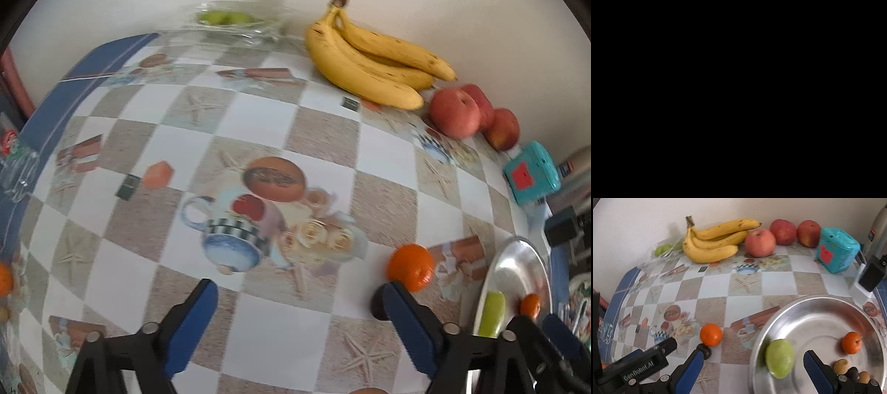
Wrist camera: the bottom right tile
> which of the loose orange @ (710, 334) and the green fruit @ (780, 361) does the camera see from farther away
The loose orange
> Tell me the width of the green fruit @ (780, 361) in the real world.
1.5 inches
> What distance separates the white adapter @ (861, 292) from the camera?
7.4 inches
